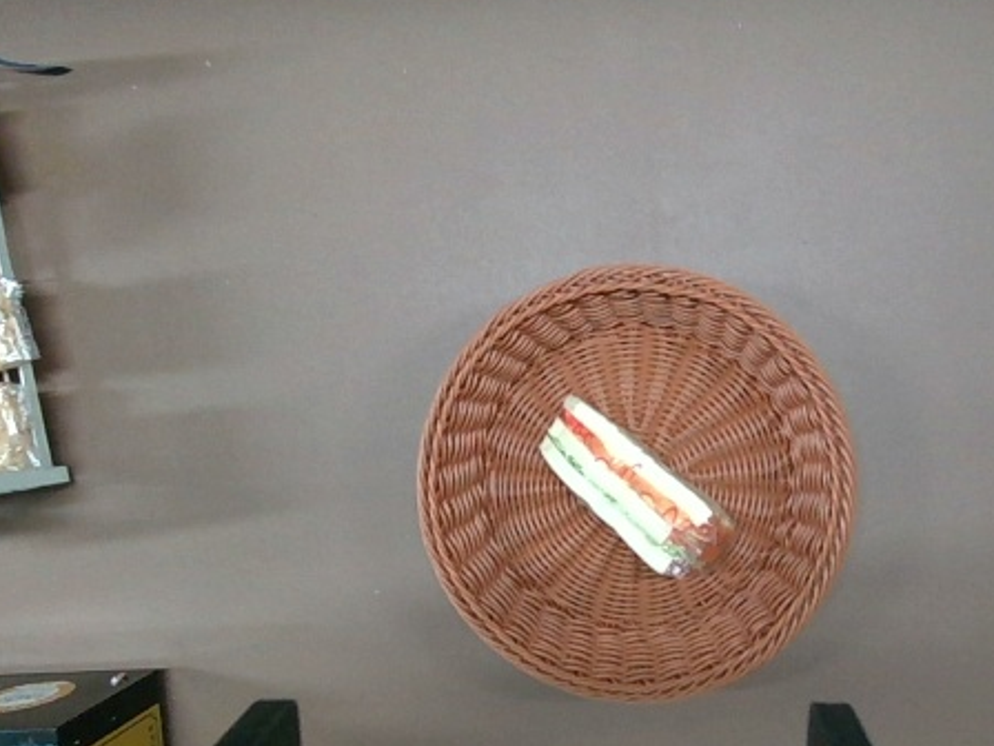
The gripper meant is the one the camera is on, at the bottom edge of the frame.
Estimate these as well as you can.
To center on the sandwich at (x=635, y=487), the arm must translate right.
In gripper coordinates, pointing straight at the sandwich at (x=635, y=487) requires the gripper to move down.
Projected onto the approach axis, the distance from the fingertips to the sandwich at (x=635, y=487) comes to 36.9 cm.
